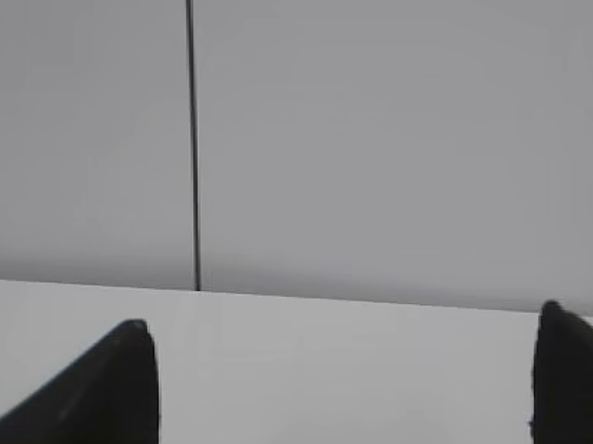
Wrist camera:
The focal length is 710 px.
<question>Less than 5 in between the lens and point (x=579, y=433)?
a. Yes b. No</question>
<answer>a.</answer>
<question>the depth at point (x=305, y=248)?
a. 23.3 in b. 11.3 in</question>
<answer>a.</answer>
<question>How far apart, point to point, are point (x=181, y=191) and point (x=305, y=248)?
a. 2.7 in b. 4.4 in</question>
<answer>b.</answer>
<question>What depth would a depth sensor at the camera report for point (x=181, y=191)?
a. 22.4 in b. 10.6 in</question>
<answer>a.</answer>
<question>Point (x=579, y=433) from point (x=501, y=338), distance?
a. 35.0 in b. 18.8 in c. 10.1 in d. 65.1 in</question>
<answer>b.</answer>
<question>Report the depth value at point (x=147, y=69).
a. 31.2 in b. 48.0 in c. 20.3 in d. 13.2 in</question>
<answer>c.</answer>
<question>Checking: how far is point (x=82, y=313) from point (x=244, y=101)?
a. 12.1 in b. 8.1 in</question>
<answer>b.</answer>
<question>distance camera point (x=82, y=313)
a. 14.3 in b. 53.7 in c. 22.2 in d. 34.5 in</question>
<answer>c.</answer>
